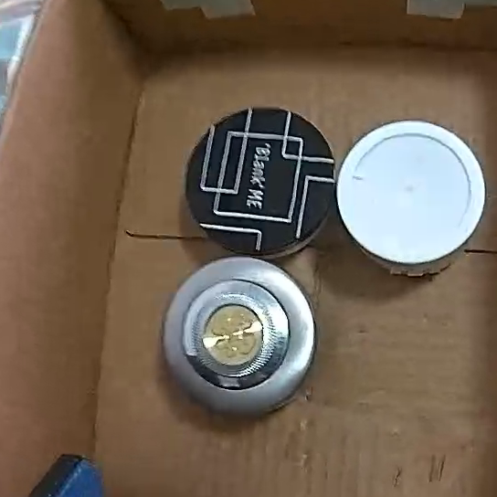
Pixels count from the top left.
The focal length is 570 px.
- Report the depth value at the silver tin at [240, 339].
- Close to 9.4 inches.
- Planning a pinch grasp: is the white jar at [412, 197] narrower than the 4.6 inches finger gap? True or false?
- True.
- how far is it the white jar at [412, 197] to the black-lidded tin at [261, 184]
- roughly 2.9 inches
- Estimate how far from the lens the white jar at [412, 197] is.
- Roughly 10.0 inches.
